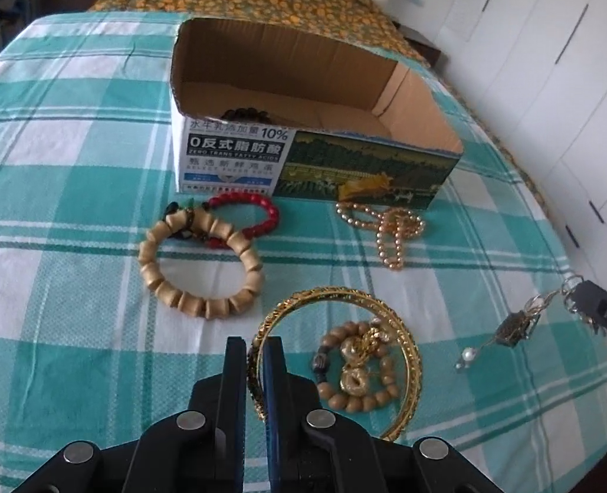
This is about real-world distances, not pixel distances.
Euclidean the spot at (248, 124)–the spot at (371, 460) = 243 mm
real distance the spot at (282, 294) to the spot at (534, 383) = 280 mm
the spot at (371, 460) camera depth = 67 mm
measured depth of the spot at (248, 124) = 260 mm
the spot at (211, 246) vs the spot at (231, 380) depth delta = 184 mm
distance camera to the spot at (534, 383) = 303 mm
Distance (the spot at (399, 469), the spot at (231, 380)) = 49 mm
